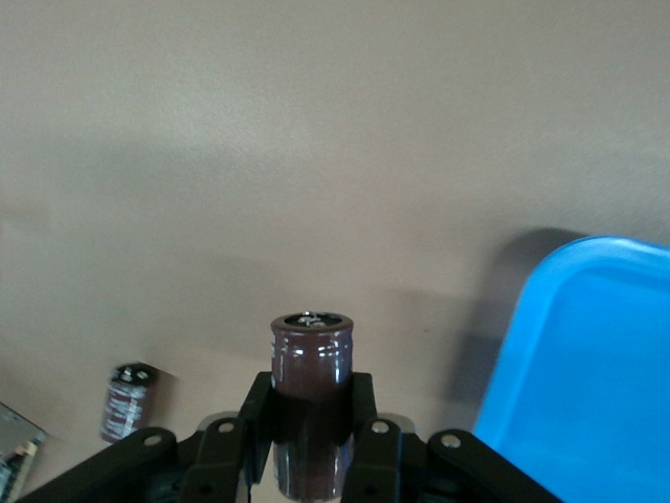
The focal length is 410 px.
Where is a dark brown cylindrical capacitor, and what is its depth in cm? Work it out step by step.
Location: (312, 374)
Endpoints: (278, 406), (350, 406)
Apparent size = 350 - 278 = 72 px
Physical size ~ 2.4 cm
Depth = focal length * physical size / apparent size = 410 * 2.4 / 72 = 13.7 cm
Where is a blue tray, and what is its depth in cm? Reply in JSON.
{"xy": [576, 411], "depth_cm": 23.5}
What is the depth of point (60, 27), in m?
0.249
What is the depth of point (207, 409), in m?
0.281
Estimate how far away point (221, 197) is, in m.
0.251
